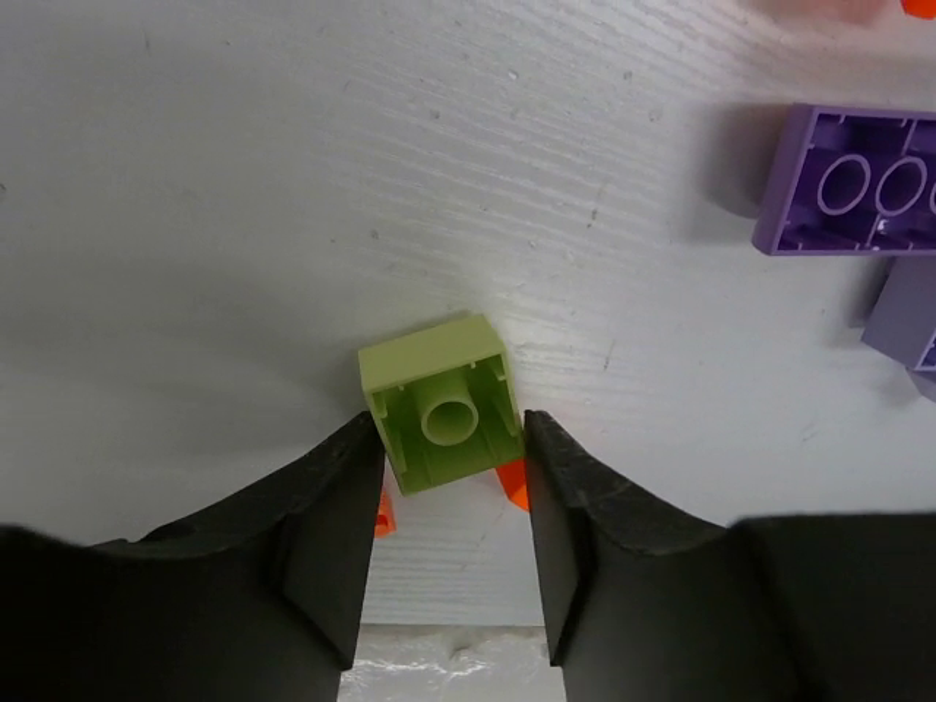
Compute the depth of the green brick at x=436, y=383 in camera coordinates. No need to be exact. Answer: 5 inches
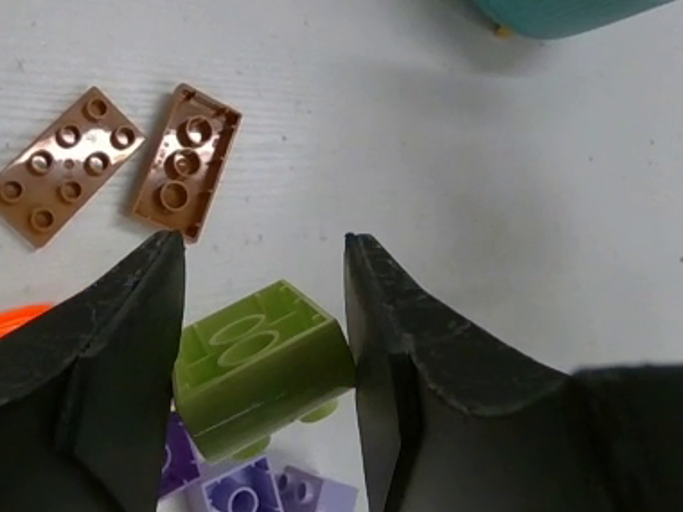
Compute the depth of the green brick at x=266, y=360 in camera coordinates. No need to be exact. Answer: 5 inches
